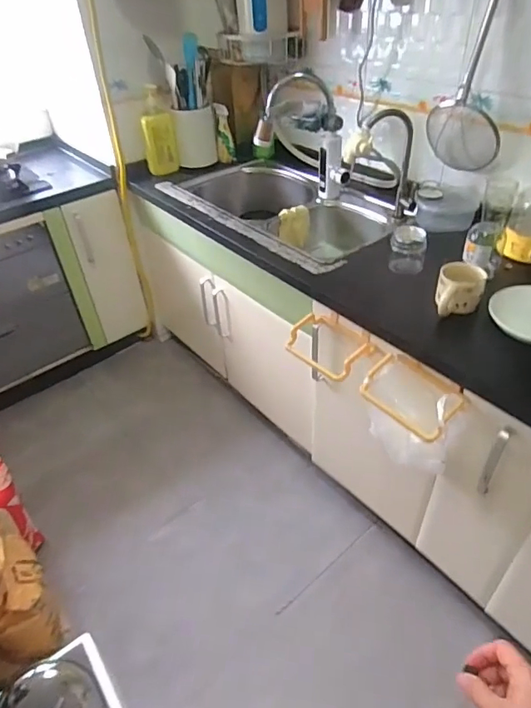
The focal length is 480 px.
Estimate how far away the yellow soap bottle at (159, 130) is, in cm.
172.6
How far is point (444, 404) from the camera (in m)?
0.934
